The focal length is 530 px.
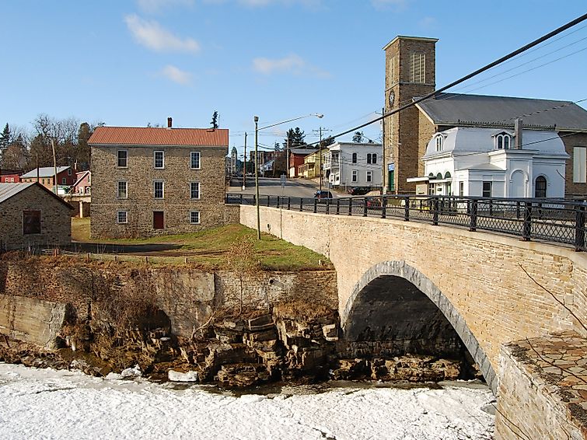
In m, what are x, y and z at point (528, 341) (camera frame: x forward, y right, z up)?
(7.26, 3.21, -1.66)

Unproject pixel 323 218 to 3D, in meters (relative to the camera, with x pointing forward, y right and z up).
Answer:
(23.29, 1.29, 0.05)

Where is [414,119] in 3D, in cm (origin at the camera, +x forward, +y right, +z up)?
(4352, 993, 824)

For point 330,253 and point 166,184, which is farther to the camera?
point 166,184

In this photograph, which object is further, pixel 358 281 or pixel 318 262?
pixel 318 262

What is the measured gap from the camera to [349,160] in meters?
62.0

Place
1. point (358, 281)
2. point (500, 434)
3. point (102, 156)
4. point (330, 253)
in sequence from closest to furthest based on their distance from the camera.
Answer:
1. point (500, 434)
2. point (358, 281)
3. point (330, 253)
4. point (102, 156)

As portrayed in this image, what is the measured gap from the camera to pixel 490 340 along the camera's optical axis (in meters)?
9.94

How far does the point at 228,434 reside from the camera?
14.3 m

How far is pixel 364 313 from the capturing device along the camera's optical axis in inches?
761

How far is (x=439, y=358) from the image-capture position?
2001 cm

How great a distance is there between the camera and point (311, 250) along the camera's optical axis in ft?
81.7

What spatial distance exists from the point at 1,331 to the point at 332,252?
15.8 metres

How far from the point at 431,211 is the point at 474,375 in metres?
9.27

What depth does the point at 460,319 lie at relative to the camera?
11.0m

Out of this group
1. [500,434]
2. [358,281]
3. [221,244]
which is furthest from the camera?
[221,244]

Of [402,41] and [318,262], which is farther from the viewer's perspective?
[402,41]

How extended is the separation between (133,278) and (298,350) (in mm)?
8286

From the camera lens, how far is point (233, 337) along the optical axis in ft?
66.1

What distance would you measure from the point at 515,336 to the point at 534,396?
3.29 m

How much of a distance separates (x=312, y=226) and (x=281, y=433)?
38.7ft

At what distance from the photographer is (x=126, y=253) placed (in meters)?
30.1

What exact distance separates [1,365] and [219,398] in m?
9.32
